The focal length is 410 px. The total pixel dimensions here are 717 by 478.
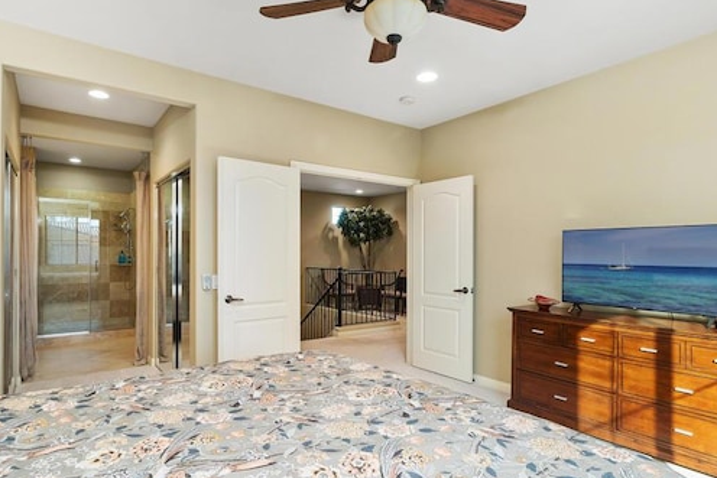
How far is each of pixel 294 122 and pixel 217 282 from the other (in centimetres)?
167

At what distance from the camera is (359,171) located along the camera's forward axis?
4389mm

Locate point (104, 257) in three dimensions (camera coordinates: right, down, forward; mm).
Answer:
(-4013, 301, 6241)

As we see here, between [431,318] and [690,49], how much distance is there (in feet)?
9.96

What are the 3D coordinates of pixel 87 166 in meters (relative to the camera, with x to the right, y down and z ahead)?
(-4.11, -1.09, 6.00)

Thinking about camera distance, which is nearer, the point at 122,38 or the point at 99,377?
the point at 122,38

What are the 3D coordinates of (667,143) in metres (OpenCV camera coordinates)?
(2.19, -0.67, 3.14)

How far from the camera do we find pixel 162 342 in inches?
173

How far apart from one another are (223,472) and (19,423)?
854 mm

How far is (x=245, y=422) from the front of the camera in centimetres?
143

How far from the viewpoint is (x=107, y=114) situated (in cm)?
413

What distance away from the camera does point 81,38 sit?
275 centimetres

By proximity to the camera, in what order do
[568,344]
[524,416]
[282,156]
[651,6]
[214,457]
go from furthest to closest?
[282,156]
[568,344]
[651,6]
[524,416]
[214,457]

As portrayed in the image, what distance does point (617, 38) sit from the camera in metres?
2.95

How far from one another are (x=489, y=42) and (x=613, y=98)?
1.22 metres

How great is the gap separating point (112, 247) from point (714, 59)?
7236mm

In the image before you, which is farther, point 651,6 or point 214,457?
point 651,6

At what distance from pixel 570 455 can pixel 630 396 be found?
6.77 ft

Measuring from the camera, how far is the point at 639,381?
2.83m

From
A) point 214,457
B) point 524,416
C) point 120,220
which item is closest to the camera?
point 214,457

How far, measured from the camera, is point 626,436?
2864mm

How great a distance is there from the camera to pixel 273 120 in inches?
148

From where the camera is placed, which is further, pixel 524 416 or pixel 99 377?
pixel 99 377
